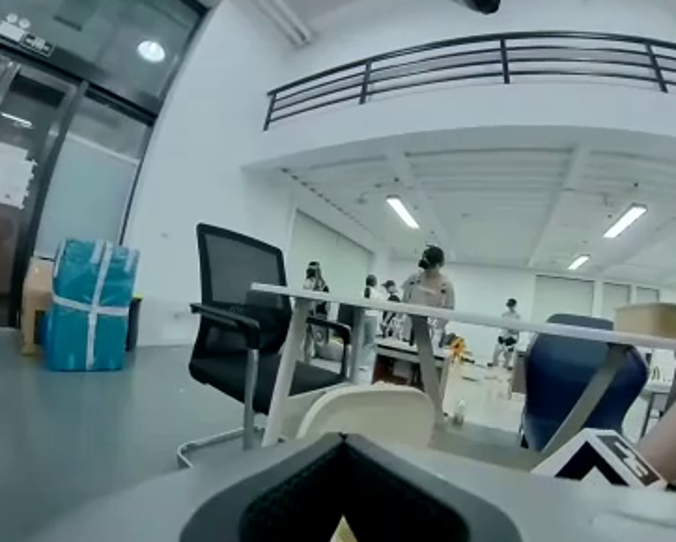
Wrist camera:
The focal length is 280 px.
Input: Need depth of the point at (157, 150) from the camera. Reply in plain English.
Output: 260 cm, roughly.
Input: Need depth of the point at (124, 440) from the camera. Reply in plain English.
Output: 92 cm, roughly.
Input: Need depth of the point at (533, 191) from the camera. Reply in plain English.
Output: 316 cm, roughly.
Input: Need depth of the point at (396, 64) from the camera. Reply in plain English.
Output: 274 cm, roughly.
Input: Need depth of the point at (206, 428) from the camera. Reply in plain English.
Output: 122 cm, roughly.
